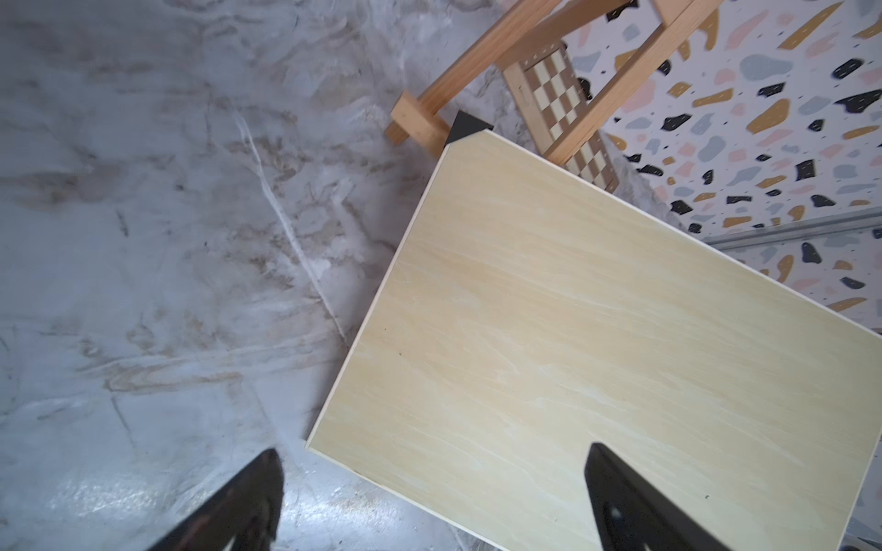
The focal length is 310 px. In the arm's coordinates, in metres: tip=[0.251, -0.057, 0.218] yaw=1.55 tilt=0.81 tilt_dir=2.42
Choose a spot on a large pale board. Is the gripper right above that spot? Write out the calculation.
Large pale board: at (558, 326)
Spot straight below the gripper: (302, 371)
Offset right in the picture ≈ 0.164 m
Offset up in the picture ≈ 0.035 m
Picture right, in the arm's axes = (cos(yaw), sin(yaw)) = (cos(1.55), sin(1.55)) = (0.021, 1.000)
Picture up, in the arm's axes = (-sin(yaw), cos(yaw)) = (-1.000, 0.021)
Move = offset right × picture right + offset up × picture up = 0.164 × (0.021, 1.000) + 0.035 × (-1.000, 0.021) = (-0.032, 0.165) m
Target = tip + move = (0.251, -0.057) + (-0.032, 0.165) = (0.219, 0.108) m
Length of the move = √((-0.032)² + 0.165²) = 0.168 m
Lined up (within 0.02 m)? 0.168 ≥ 0.02, so no
